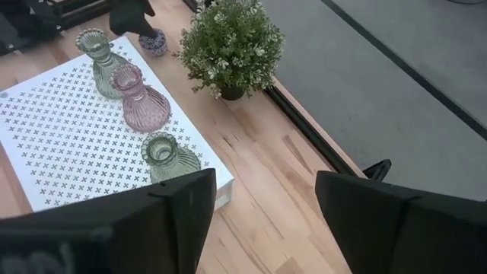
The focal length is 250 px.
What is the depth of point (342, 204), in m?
0.09
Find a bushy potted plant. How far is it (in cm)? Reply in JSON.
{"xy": [232, 41], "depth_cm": 38.8}
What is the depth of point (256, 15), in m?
0.40
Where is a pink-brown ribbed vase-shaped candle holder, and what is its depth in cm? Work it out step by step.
Pixel: (146, 105)
Endpoints: (111, 73), (161, 126)
Size in the image = √((161 - 111)² + (126 - 73)²) = 73 px
Real size ≈ 9.8 cm
Depth = focal length · real size / size in the image = 250 · 9.8 / 73 = 33.6 cm
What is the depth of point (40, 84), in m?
0.38
